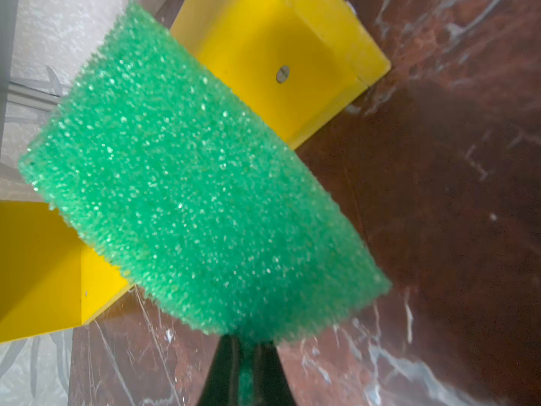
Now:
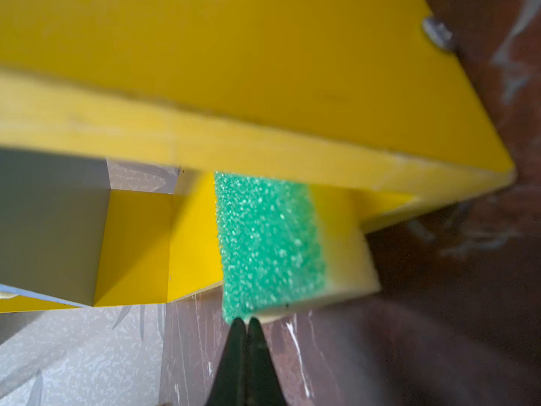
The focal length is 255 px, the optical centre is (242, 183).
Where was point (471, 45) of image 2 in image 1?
[365, 15]
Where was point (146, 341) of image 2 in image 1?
[39, 396]
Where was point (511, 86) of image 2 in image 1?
[383, 30]
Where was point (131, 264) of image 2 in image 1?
[29, 288]
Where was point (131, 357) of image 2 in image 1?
out of view
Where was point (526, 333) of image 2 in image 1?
[404, 127]
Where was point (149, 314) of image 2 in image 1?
[44, 359]
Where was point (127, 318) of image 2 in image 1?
[11, 372]
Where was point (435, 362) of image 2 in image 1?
[370, 167]
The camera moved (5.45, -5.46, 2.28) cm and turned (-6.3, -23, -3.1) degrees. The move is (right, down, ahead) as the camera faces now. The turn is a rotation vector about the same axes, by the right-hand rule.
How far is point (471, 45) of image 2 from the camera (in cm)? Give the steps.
In image 1: (365, 15)
Lens distortion: small, but non-square pixels can throw off triangulation
Depth by eye ≈ 6.1 cm
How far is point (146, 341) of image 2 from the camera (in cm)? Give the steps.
In image 1: (39, 396)
Lens distortion: small, but non-square pixels can throw off triangulation
Depth by eye ≈ 61.0 cm
